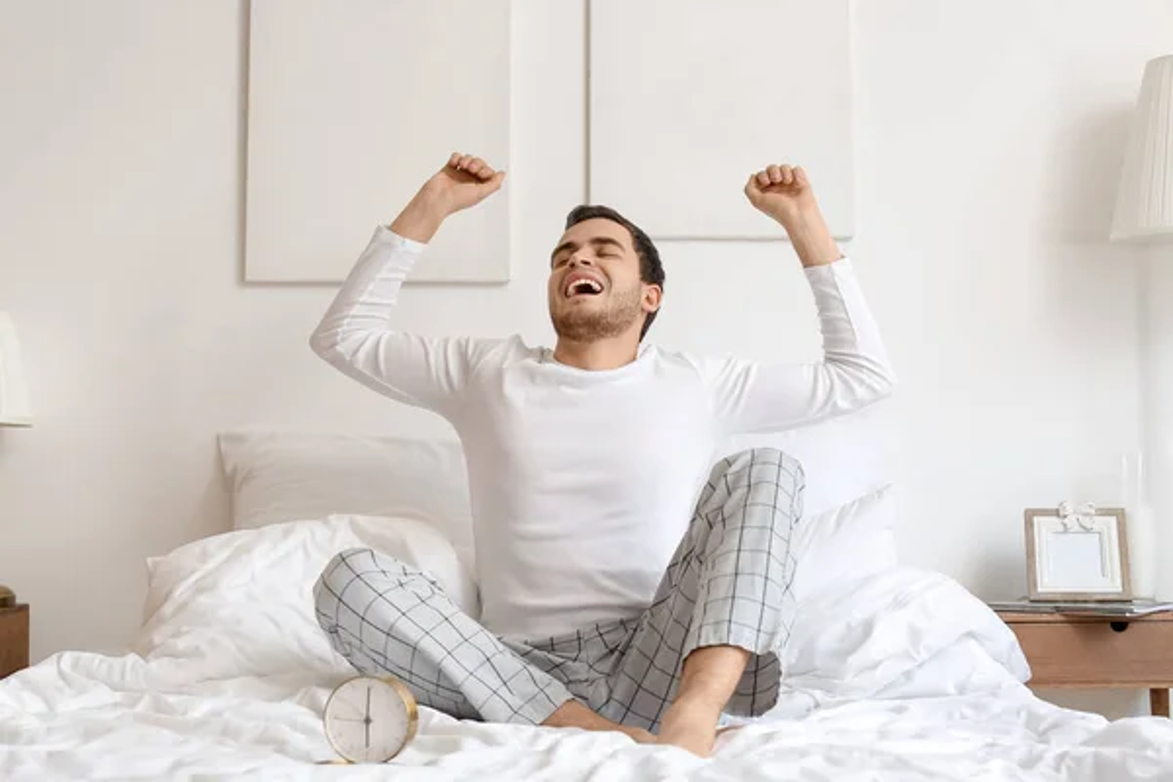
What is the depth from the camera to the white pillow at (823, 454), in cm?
268.8
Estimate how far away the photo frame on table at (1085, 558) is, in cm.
267.2
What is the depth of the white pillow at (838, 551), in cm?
244.9
